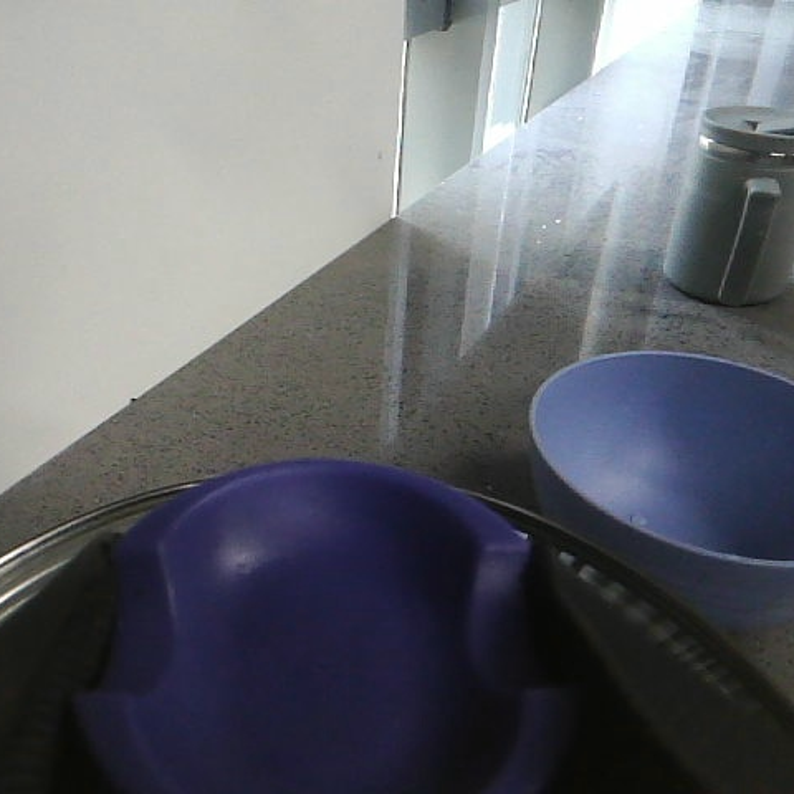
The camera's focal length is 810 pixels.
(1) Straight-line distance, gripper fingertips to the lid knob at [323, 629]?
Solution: 0.010 meters.
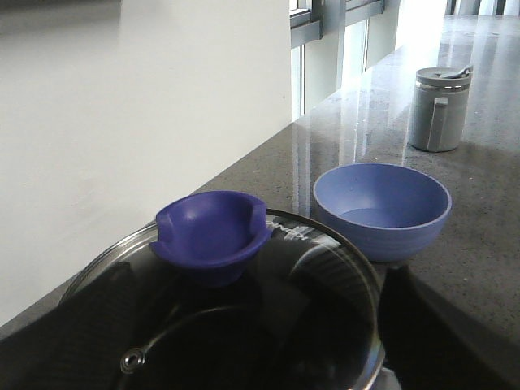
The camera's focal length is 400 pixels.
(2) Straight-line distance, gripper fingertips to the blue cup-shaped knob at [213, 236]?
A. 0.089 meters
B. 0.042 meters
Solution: A
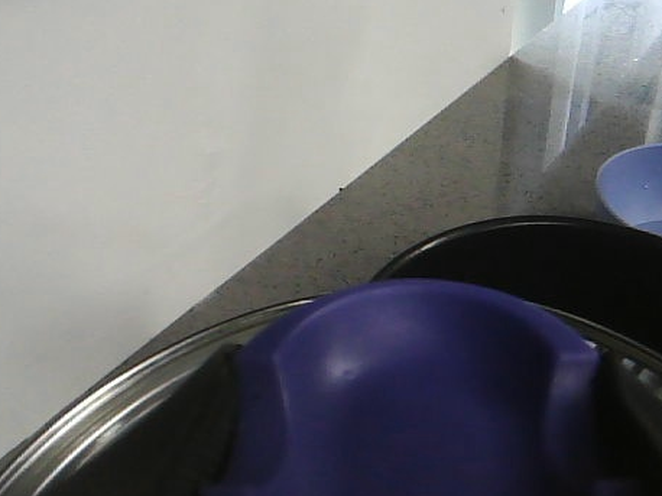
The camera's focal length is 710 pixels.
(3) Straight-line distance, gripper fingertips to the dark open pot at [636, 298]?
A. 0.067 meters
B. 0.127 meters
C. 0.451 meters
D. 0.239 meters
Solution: D
